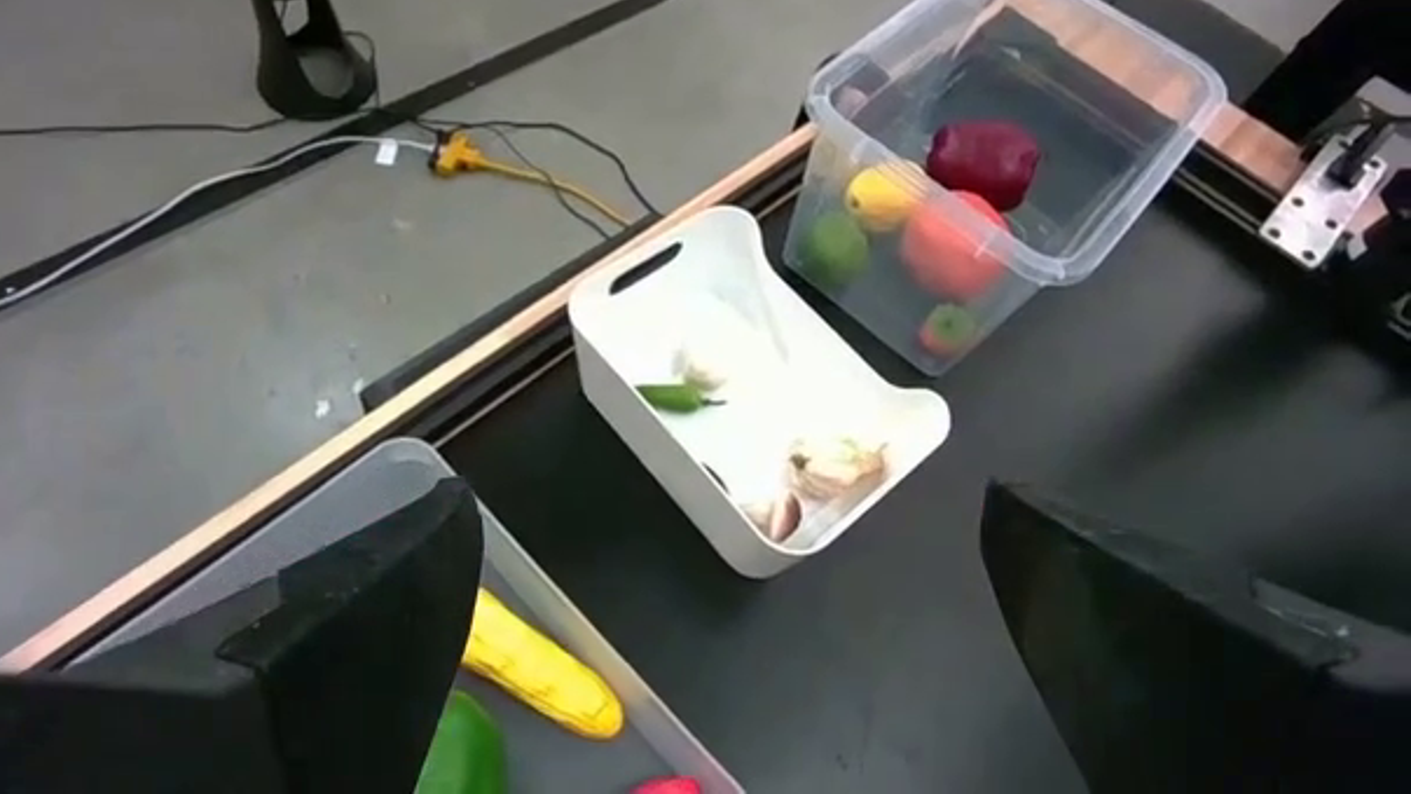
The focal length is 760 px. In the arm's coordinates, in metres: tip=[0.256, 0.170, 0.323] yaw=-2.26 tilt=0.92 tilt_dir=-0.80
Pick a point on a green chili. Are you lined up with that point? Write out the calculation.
Green chili: at (679, 392)
Going straight down, the gripper lands at: (607, 756)
Error right in the picture ≈ 0.035 m
Error up in the picture ≈ 0.205 m
Picture right, in the arm's axes = (cos(yaw), sin(yaw)) = (cos(-2.26), sin(-2.26)) = (-0.636, -0.772)
Picture up, in the arm's axes = (-sin(yaw), cos(yaw)) = (0.772, -0.636)
Move = error right × picture right + error up × picture up = 0.035 × (-0.636, -0.772) + 0.205 × (0.772, -0.636) = (0.136, -0.157) m
Goal = tip + move = (0.256, 0.170) + (0.136, -0.157) = (0.392, 0.013) m
Length of the move = √(0.136² + (-0.157)²) = 0.208 m
Lined up (within 0.02 m)? 0.208 ≥ 0.02, so no
